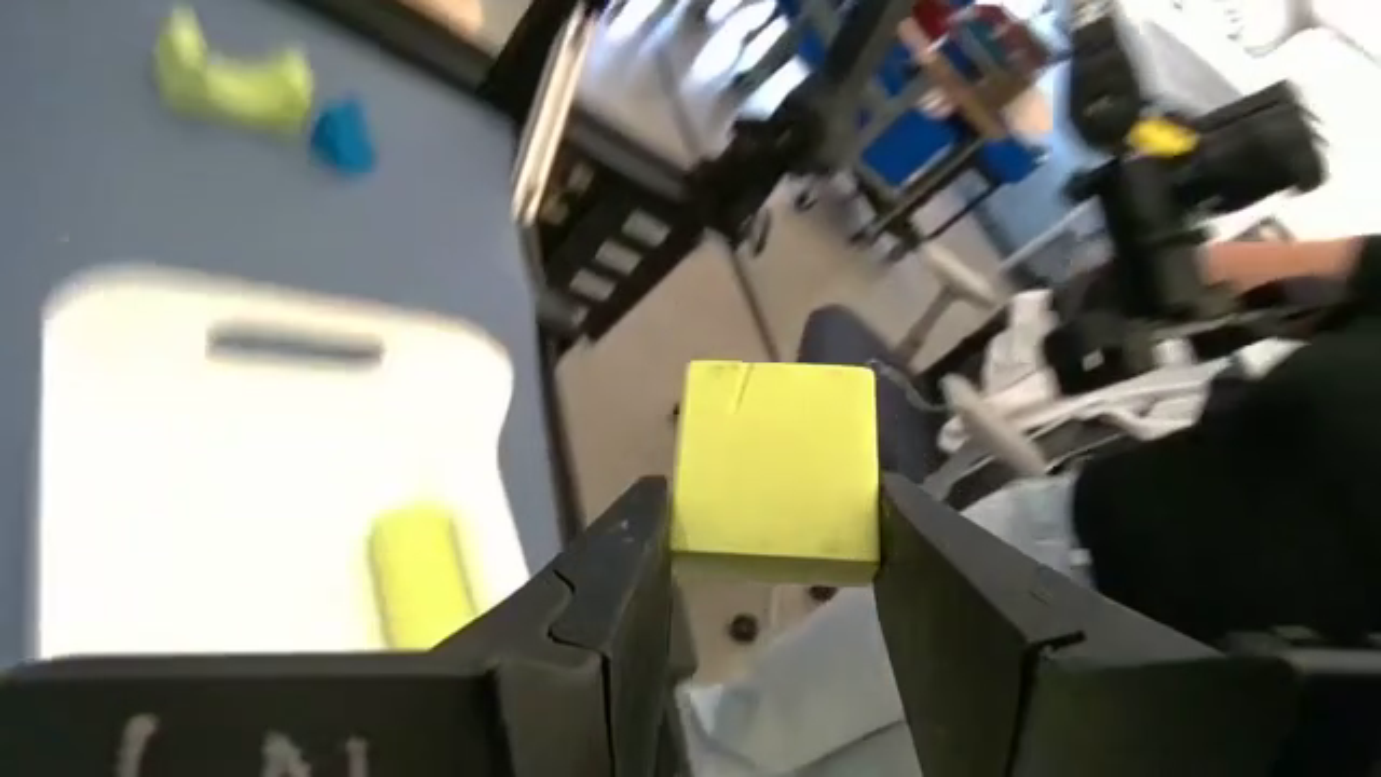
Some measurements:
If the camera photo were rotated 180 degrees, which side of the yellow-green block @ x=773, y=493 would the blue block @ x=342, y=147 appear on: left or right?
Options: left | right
right
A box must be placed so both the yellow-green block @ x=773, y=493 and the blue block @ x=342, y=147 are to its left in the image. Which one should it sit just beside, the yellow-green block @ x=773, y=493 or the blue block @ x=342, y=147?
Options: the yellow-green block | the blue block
the yellow-green block
